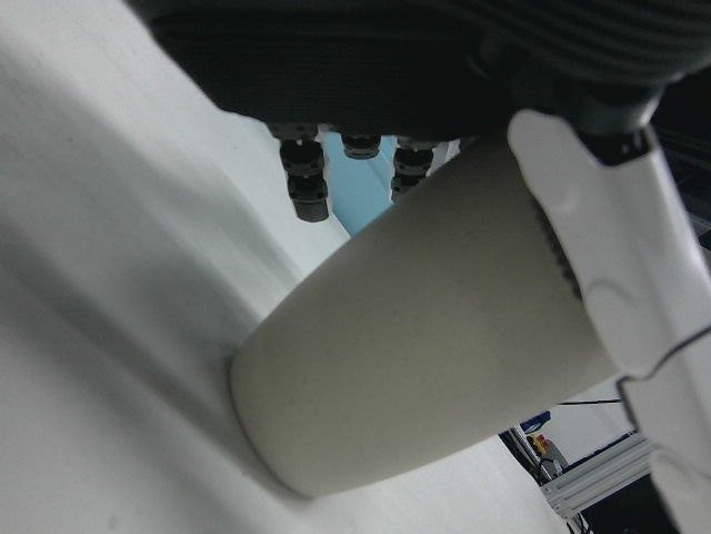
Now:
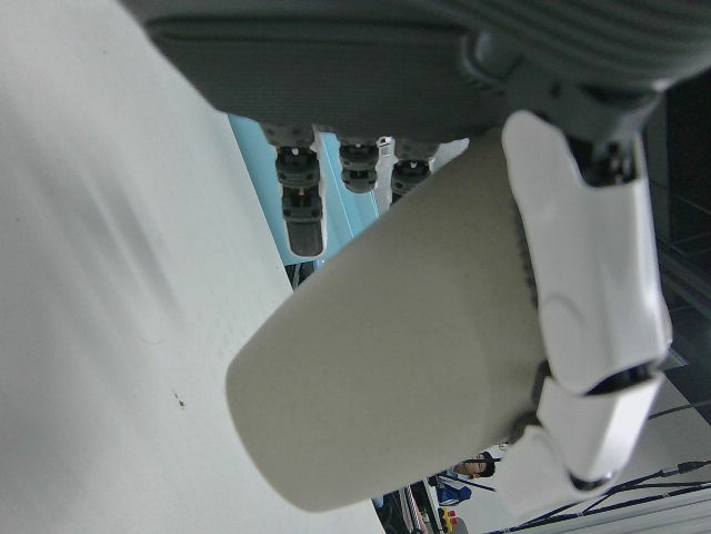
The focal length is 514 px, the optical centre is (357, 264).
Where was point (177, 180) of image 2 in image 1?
[308, 230]
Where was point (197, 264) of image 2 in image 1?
hidden
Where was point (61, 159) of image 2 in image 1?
[273, 252]
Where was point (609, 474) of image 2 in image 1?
out of view
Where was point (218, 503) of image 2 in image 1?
[455, 480]
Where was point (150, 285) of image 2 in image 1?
hidden
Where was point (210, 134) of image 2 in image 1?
hidden
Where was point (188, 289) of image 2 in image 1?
hidden
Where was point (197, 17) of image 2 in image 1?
on the gripper
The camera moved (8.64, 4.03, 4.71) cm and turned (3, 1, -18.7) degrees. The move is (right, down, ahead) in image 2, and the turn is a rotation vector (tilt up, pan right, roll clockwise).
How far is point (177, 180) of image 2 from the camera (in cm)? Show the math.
In image 1: (308, 230)
Lens distortion: small
Without the rotation = (308, 230) rotated by (-3, -1, 18.7) degrees = (308, 241)
Shift in x = 308 - 177 = 131 px
Pixels from centre = 308 - 357 = -49 px
Depth = (focal length * move right - pixels from centre * move ahead) / shift = (514 * 8.64 - (-49) * 4.71) / 131 = (4440.96 - (-230.79)) / 131 = 4671.75 / 131 = 35.7 cm
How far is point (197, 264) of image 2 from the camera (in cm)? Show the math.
In image 1: hidden, so can't triangulate
Depth ~ 35.0 cm
